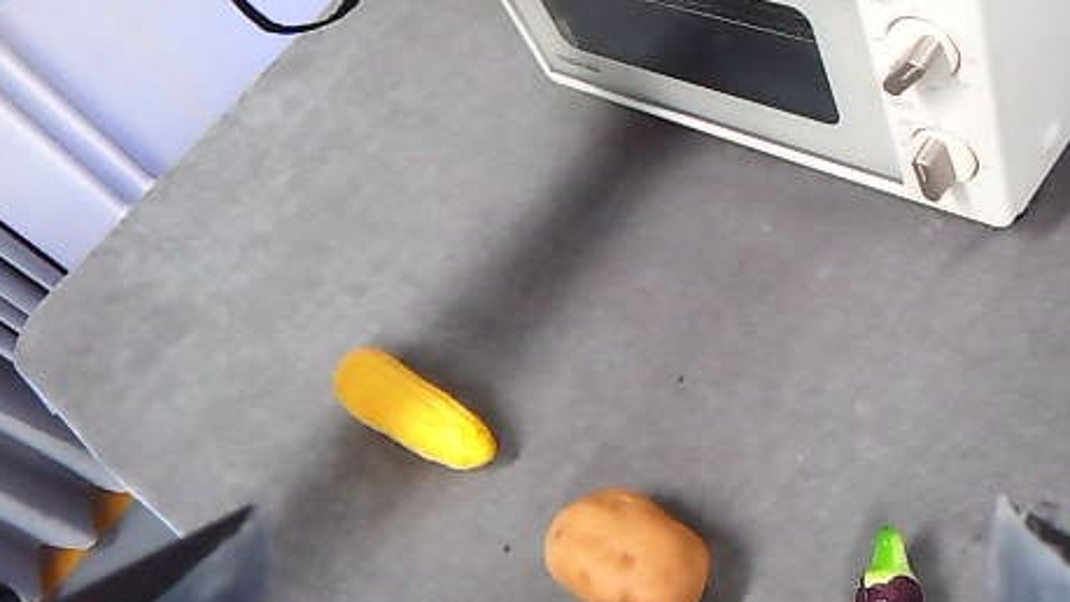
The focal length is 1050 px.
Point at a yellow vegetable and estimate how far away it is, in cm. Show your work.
Pixel: (376, 386)
Endpoints: (396, 440), (433, 386)
Size in pixels = √((433 - 396)² + (440 - 386)²) = 65 px
Real size ≈ 3.9 cm
Depth = focal length · real size / size in pixels = 1050 · 3.9 / 65 = 63.0 cm
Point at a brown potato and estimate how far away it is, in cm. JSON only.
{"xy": [618, 554], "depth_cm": 51.7}
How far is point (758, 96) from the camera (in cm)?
61.6
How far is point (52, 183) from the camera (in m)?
1.465
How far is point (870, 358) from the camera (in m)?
0.585
